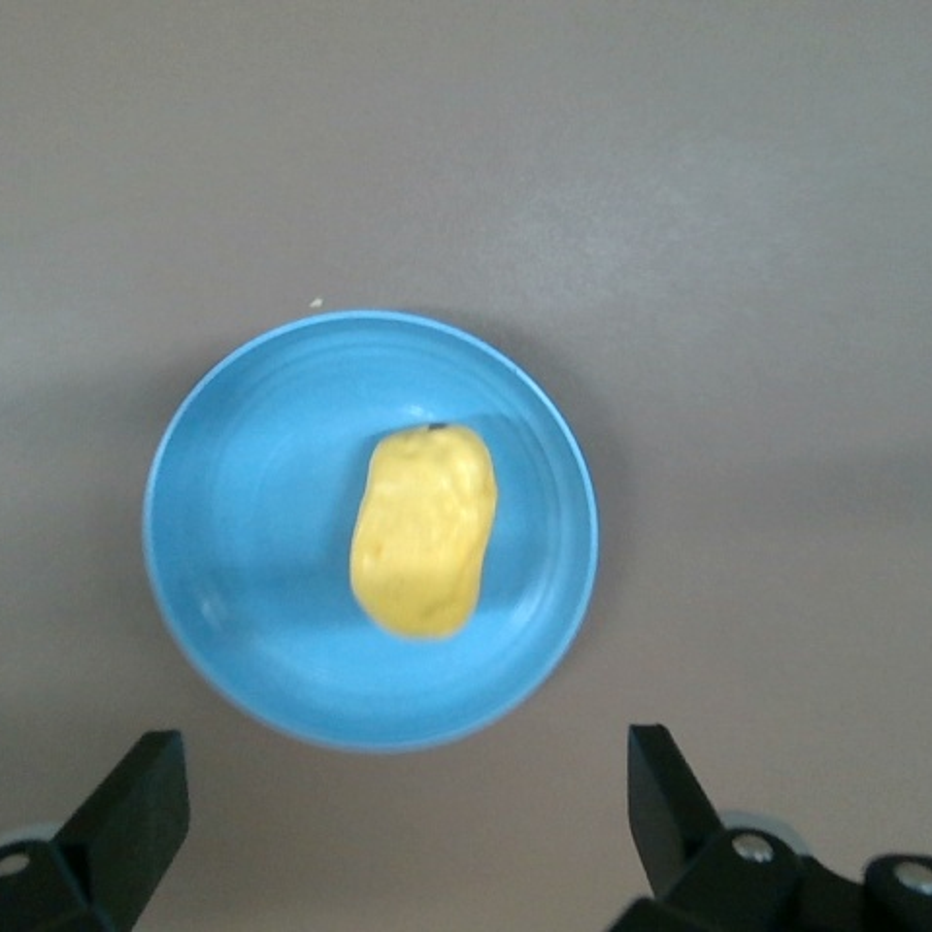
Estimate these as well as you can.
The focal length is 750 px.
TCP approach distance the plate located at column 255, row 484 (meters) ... 0.184
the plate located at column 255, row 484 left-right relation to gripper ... left
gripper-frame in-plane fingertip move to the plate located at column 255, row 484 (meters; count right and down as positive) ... [-0.079, -0.032]
